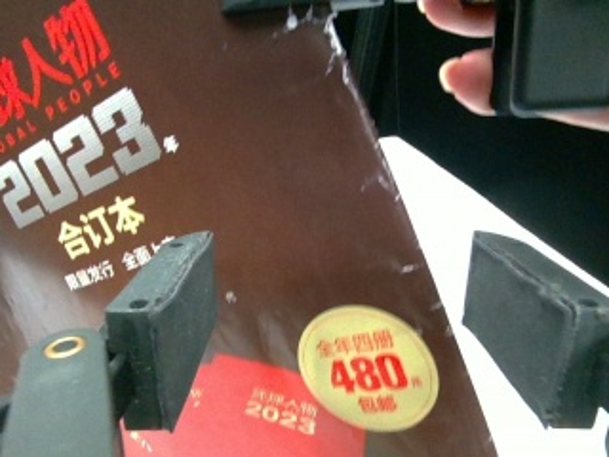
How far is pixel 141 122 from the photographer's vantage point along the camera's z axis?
0.130 meters

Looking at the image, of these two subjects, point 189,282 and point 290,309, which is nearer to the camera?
point 189,282

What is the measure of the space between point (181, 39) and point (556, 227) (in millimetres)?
1114

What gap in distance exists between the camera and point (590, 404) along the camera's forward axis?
6.9 centimetres

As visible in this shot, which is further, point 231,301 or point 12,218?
point 12,218

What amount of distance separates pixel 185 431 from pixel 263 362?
0.053 meters

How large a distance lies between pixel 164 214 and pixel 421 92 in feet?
4.284

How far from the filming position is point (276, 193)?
123 mm

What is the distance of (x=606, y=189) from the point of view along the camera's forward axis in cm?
92.5

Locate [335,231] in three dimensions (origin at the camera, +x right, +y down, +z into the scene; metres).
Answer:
(0.009, 0.001, 0.120)

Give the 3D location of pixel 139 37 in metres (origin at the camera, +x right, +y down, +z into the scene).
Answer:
(-0.048, -0.056, 0.121)

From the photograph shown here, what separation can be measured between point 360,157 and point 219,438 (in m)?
0.121

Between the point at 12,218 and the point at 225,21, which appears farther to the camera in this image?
the point at 12,218

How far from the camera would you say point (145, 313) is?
0.065m

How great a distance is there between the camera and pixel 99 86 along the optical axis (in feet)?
0.431

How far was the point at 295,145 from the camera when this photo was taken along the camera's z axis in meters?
0.117

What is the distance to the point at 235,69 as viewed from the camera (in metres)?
0.115

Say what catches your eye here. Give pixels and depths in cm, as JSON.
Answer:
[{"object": "cover", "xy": [219, 191], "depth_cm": 12.9}]
